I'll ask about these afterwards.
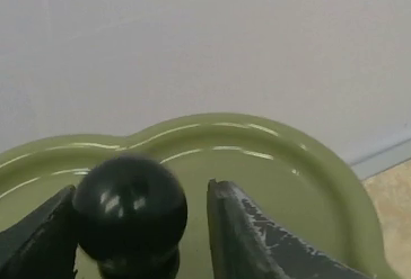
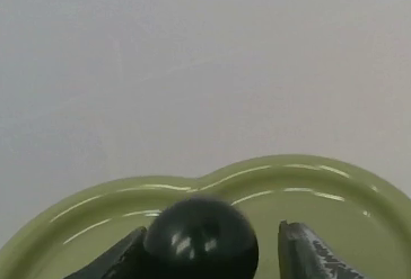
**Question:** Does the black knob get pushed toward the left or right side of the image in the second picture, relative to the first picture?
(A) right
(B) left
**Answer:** A

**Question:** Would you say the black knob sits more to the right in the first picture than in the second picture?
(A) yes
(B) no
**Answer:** B

